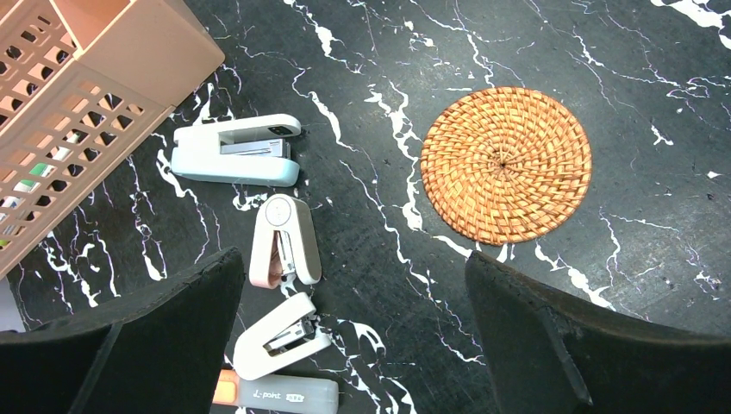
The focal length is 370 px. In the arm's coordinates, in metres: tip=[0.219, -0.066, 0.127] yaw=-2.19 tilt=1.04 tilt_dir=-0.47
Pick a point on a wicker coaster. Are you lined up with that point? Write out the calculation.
Wicker coaster: pixel (506, 155)
Going straight down, the gripper lands at: (396, 259)
Error right in the image ≈ 0.076 m
Error up in the image ≈ 0.068 m
Image right, in the arm's axes = (cos(yaw), sin(yaw)) = (cos(-2.19), sin(-2.19)) = (-0.580, -0.814)
Image up, in the arm's axes = (-sin(yaw), cos(yaw)) = (0.814, -0.580)
Move = error right × image right + error up × image up = 0.076 × (-0.580, -0.814) + 0.068 × (0.814, -0.580) = (0.011, -0.101) m
Target = tip + move = (0.219, -0.066) + (0.011, -0.101) = (0.230, -0.167) m
Length of the move = √(0.011² + (-0.101)²) = 0.102 m
Lined up (within 0.02 m)? 0.102 ≥ 0.02, so no
